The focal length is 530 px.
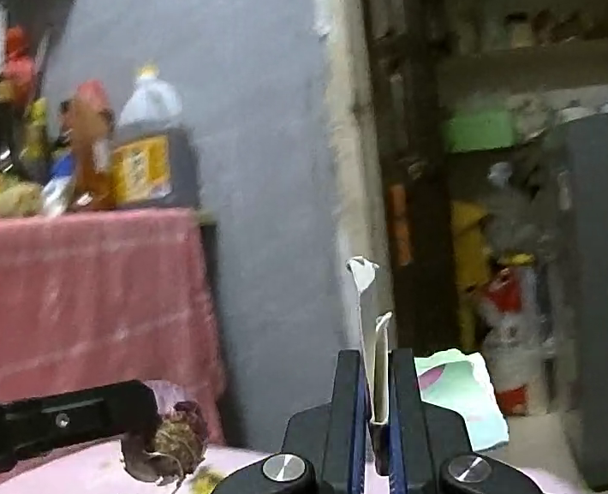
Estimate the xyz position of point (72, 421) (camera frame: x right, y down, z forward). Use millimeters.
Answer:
(-76, 56, 153)

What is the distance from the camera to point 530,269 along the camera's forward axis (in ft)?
5.140

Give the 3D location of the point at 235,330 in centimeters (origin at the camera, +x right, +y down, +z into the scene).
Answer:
(-11.3, 13.6, 85.9)

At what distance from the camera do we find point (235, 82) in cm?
82.4

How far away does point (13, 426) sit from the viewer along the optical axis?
0.120 metres

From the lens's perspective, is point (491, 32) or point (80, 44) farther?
point (491, 32)

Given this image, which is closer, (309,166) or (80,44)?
(309,166)

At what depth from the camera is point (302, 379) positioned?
824 mm

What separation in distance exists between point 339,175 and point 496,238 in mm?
1050

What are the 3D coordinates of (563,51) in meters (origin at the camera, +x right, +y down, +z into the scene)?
(0.971, -0.745, 1.730)

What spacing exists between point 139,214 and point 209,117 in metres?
0.249

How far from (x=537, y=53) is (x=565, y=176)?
1032mm

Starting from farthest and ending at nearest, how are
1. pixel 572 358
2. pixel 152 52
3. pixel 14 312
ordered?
pixel 572 358, pixel 152 52, pixel 14 312

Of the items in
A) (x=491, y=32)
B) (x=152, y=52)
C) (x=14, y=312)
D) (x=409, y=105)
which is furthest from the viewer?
(x=491, y=32)

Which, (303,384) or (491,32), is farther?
(491,32)

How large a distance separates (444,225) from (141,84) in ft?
3.359

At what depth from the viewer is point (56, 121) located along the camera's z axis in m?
0.997

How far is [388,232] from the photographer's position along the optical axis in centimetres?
83.8

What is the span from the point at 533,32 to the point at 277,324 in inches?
63.45

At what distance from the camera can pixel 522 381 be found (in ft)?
4.995

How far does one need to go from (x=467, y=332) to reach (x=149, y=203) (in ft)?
3.854

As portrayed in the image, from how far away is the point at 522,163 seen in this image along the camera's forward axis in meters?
1.547

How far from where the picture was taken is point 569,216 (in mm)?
1006
